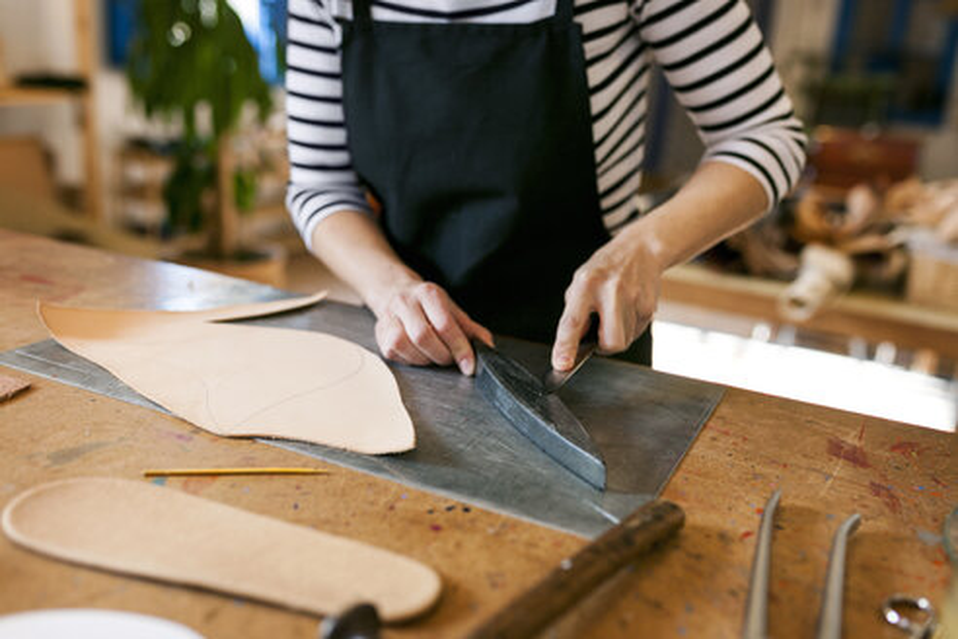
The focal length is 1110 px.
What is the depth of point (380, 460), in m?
0.734
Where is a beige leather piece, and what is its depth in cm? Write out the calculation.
Location: (246, 375)
Edge pixels: (43, 320), (409, 421)
Size in the image = sqrt((409 - 43)**2 + (421 - 320)**2) = 380 px
Actual size ~ 28.7 cm
Distance = focal length * actual size / size in the image = 1110 * 28.7 / 380 = 83.8 cm
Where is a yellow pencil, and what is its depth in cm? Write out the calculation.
Location: (234, 472)
Edge pixels: (143, 472), (328, 472)
Size in the image = 328 - 143 = 185 px
Actual size ~ 11.8 cm
Distance = focal length * actual size / size in the image = 1110 * 11.8 / 185 = 70.8 cm
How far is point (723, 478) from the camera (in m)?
0.739
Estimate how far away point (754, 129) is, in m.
0.978
